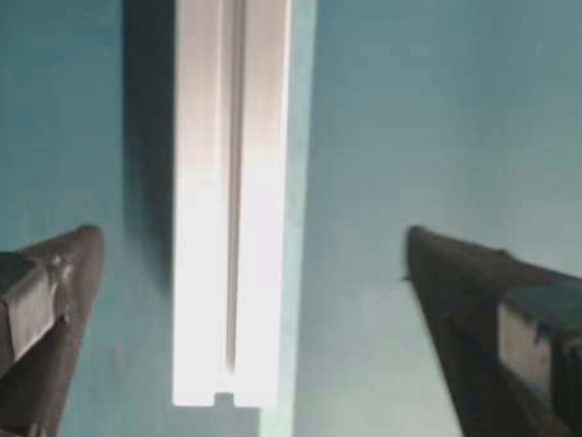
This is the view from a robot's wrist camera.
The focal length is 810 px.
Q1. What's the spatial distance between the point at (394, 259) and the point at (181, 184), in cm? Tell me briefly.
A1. Close to 9.2 cm.

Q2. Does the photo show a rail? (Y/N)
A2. Y

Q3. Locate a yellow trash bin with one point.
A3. This photo doesn't show any yellow trash bin.

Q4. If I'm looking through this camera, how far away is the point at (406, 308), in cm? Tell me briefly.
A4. Its depth is about 27.9 cm.

